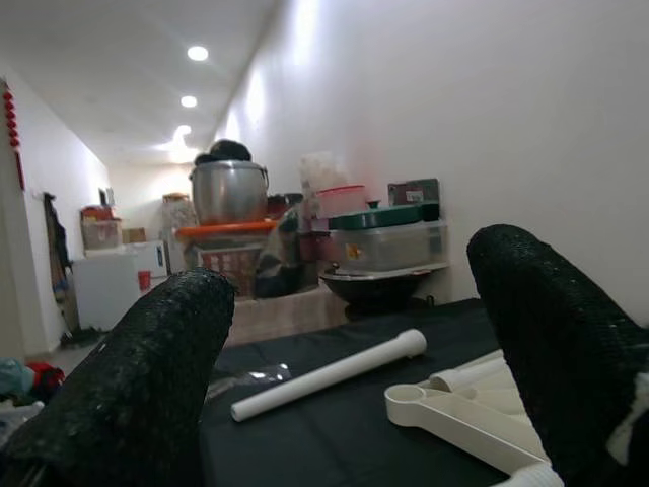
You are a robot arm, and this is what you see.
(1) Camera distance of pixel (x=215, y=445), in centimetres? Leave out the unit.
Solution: 55.8
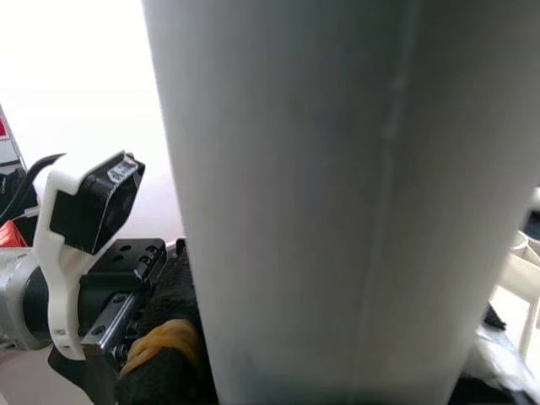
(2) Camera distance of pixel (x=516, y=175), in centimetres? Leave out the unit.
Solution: 5.8
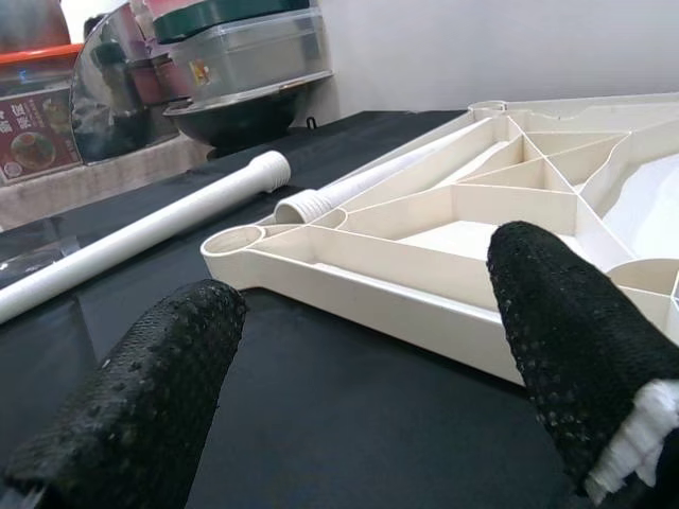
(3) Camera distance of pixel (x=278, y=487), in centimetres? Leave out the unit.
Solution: 19.5
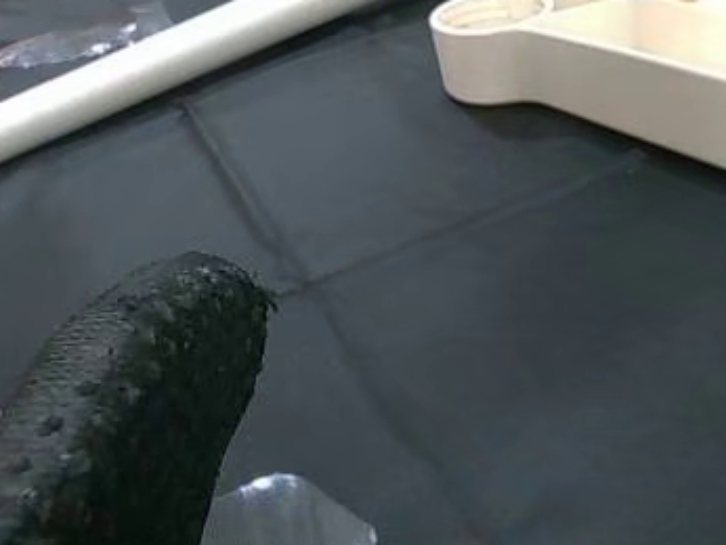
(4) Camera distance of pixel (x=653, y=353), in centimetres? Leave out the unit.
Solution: 23.3
